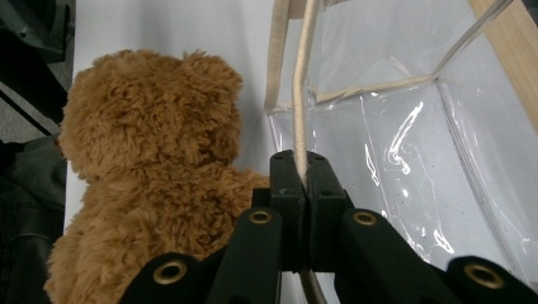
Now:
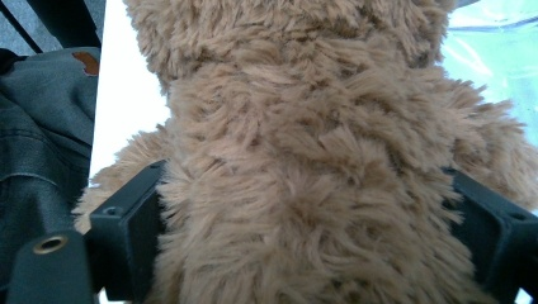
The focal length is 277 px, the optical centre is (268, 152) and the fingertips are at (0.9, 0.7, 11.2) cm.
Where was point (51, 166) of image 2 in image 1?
[44, 225]
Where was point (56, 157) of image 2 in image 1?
[48, 219]
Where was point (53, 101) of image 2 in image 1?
[41, 182]
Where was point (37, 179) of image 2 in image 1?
[35, 236]
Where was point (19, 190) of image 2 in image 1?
[24, 246]
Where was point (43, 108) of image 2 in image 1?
[35, 186]
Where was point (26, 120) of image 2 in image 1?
[26, 196]
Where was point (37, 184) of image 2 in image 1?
[35, 240]
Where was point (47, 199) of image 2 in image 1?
[42, 249]
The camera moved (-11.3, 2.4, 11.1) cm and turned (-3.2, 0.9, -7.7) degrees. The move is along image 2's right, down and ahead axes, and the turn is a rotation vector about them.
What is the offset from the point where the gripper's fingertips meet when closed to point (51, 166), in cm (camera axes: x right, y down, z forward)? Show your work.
Match in image 1: (44, 225)
Lens distortion: small, but there's too little parallax to triangulate reliably
Depth by eye ≈ 23.0 cm
Right of the camera ≈ -18.3 cm
Down from the camera ≈ 1.2 cm
From the fingertips = (right, down, depth) - fingertips = (-18.3, 1.2, 23.0) - (0.9, 0.7, 11.2) = (-19.2, 0.5, 11.8) cm
Is that point where the fingertips would close? no
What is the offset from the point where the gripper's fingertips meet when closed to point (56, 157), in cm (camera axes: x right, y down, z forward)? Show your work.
Match in image 1: (48, 219)
Lens distortion: small, but there's too little parallax to triangulate reliably
Depth by eye ≈ 24.6 cm
Right of the camera ≈ -19.1 cm
Down from the camera ≈ 0.5 cm
From the fingertips = (right, down, depth) - fingertips = (-19.1, 0.5, 24.6) - (0.9, 0.7, 11.2) = (-20.0, -0.2, 13.4) cm
Is that point where the fingertips would close? no
